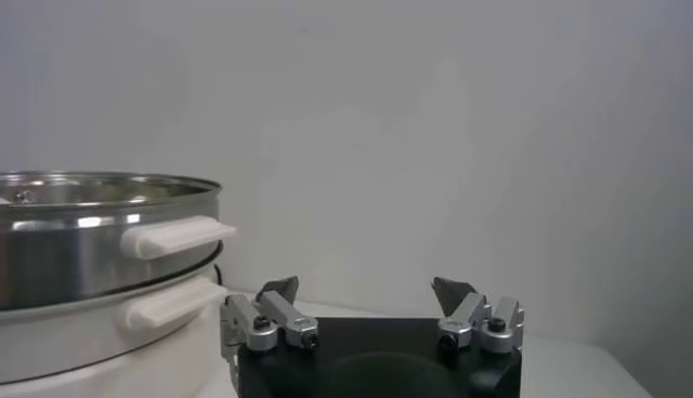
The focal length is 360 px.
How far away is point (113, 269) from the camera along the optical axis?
266 mm

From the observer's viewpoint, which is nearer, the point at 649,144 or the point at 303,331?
the point at 303,331

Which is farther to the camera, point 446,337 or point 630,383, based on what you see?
point 630,383

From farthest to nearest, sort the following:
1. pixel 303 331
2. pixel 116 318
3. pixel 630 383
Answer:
pixel 630 383, pixel 116 318, pixel 303 331

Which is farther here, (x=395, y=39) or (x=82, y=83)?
(x=82, y=83)

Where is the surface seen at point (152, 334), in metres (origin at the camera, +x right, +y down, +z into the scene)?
(-0.170, 0.115, 0.302)

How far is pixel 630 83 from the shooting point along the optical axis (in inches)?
18.43

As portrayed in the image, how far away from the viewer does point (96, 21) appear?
26.82 inches

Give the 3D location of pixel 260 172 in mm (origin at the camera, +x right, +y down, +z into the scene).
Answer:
(-158, -49, 624)

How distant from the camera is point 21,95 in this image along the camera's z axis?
74.0cm

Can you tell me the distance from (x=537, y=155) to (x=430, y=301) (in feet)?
0.90

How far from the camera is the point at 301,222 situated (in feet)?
2.01

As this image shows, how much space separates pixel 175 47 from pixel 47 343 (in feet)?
1.83

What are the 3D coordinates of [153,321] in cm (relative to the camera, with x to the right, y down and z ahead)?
(-14.9, 9.2, 26.6)

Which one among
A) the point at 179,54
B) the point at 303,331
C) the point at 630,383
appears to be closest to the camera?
the point at 303,331

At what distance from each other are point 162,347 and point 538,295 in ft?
1.63

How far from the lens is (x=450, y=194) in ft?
1.78

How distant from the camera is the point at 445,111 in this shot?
20.96 inches

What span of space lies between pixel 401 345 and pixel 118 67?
776 mm

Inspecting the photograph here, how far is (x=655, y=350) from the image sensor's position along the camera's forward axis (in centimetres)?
49.7

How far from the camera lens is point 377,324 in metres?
0.16

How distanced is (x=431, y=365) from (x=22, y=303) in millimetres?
273

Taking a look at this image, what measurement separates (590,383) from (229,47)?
2.416ft
